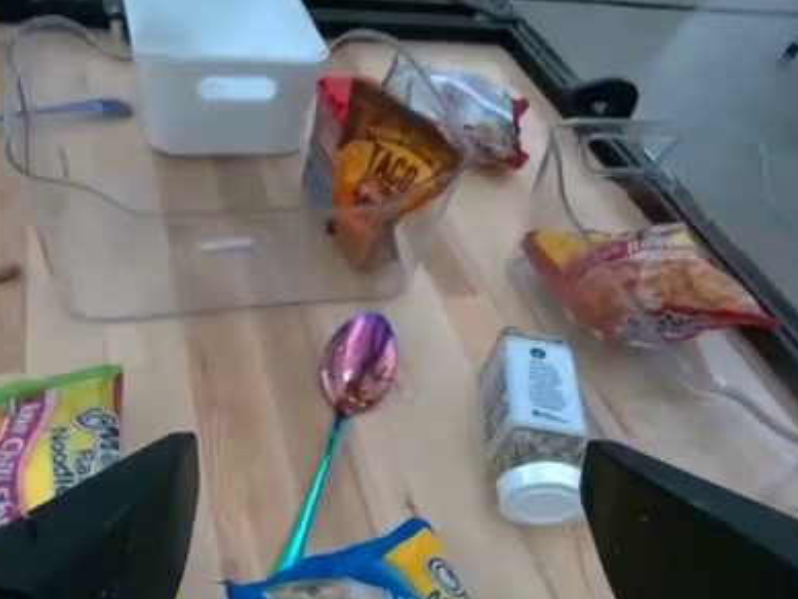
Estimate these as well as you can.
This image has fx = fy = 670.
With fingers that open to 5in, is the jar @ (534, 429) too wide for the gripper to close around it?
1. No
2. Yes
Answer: 1. No
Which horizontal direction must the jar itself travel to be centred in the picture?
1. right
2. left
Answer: 2. left
